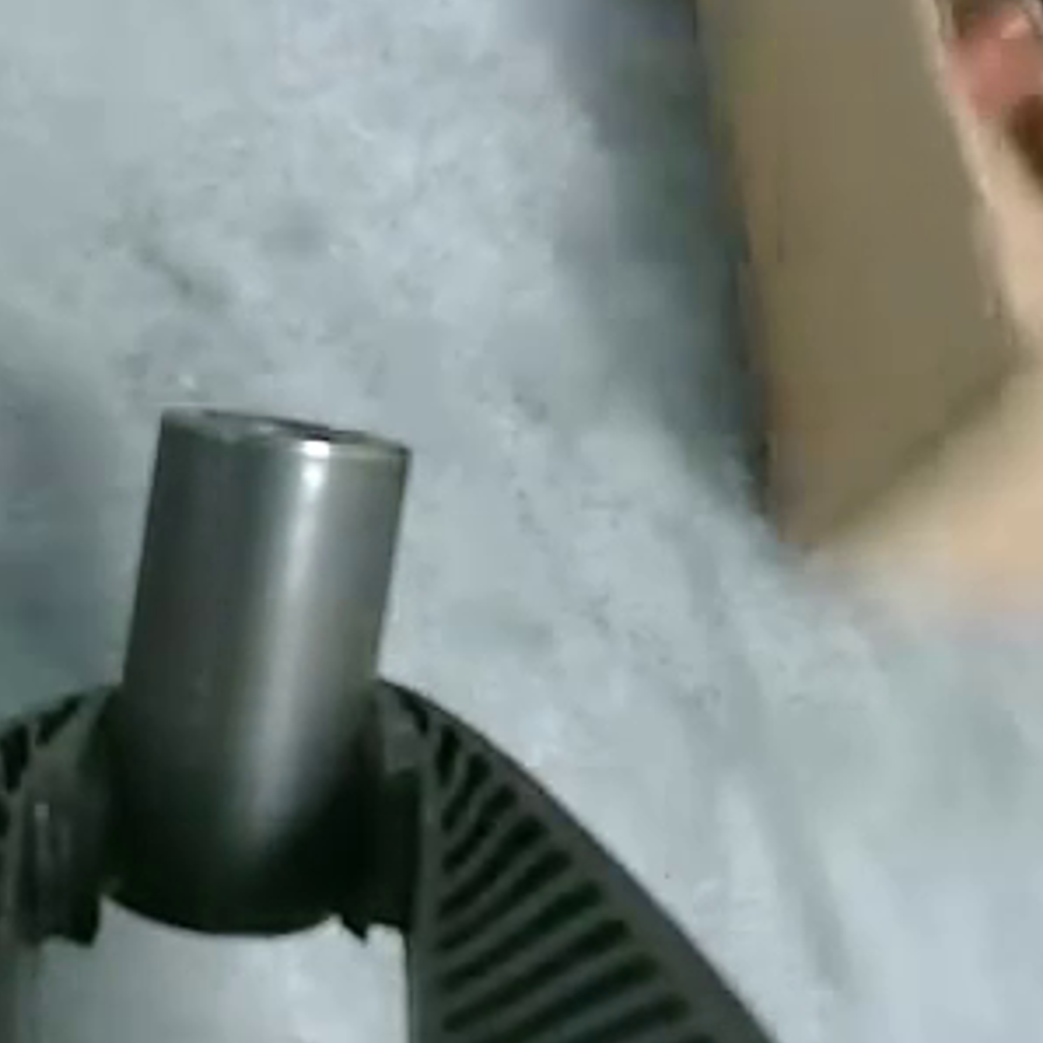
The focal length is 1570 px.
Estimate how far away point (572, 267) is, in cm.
18.6
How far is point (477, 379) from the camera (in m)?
0.18
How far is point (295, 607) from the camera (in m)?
0.12
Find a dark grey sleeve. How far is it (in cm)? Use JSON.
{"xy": [257, 645], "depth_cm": 11.5}
